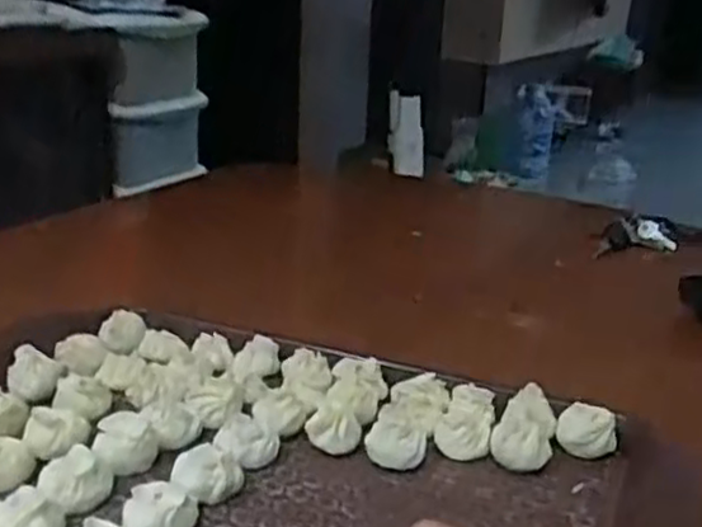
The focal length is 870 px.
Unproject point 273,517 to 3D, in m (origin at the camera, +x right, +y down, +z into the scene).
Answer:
(-0.038, 0.123, 0.416)

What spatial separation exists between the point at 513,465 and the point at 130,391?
0.225 m

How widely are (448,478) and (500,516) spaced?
3.7 centimetres

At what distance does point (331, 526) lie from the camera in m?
0.414

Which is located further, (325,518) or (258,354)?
(258,354)

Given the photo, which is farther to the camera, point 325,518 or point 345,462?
point 345,462

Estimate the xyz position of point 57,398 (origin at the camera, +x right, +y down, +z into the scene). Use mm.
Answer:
(-171, 79, 505)

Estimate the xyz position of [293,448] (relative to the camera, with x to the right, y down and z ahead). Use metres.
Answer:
(-0.031, 0.102, 0.474)

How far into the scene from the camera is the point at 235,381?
513 millimetres

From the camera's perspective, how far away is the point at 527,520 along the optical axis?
433mm

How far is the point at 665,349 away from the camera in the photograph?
2.481 feet

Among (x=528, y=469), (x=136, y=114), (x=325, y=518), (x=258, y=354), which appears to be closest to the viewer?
(x=325, y=518)

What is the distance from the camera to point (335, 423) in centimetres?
46.8

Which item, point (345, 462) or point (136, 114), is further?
point (136, 114)

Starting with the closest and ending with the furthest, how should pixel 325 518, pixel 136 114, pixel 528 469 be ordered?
pixel 325 518 → pixel 528 469 → pixel 136 114

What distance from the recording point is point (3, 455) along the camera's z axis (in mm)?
431

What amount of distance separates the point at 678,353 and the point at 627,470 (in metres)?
0.300

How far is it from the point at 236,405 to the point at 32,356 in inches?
5.27

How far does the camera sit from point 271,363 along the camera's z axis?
22.19 inches

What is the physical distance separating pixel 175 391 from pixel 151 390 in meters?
0.020

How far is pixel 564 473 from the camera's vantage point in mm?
476

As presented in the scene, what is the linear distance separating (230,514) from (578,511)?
0.586 ft

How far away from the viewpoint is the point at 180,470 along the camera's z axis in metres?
0.422
